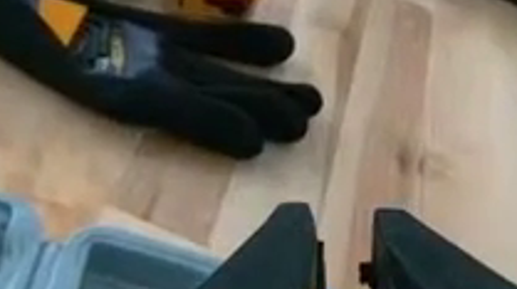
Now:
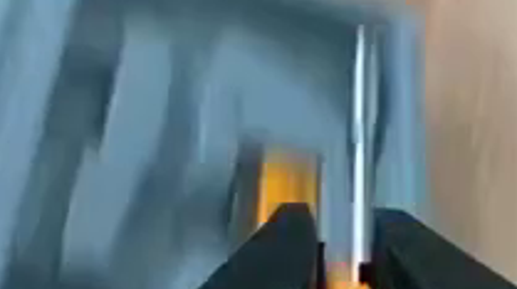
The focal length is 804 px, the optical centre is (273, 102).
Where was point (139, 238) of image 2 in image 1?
out of view
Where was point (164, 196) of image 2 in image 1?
out of view
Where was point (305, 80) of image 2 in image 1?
out of view
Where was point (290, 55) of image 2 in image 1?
out of view
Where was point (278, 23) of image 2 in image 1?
out of view
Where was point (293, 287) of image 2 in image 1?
on the gripper
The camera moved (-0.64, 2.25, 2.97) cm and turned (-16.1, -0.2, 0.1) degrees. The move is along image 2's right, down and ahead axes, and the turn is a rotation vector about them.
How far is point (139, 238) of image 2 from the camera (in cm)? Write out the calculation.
Match in image 1: out of view, so can't triangulate
Estimated depth: about 21.5 cm
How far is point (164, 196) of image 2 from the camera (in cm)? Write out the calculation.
Match in image 1: out of view, so can't triangulate
Estimated depth: about 22.3 cm
